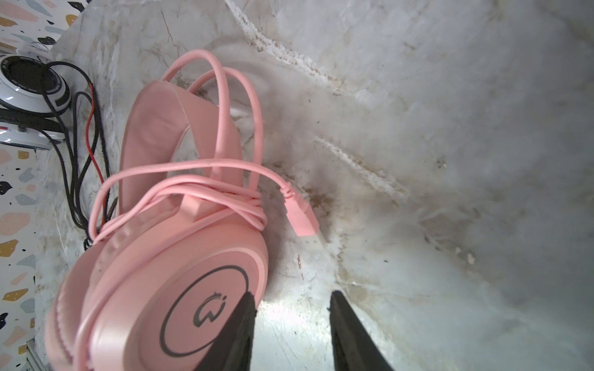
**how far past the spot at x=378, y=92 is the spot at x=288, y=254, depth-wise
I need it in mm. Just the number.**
30

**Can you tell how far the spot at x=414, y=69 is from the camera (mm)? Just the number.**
117

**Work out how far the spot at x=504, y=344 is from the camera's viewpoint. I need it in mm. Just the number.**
97

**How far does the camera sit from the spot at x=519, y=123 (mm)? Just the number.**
96

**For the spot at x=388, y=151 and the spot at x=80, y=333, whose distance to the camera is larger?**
spot at x=388, y=151

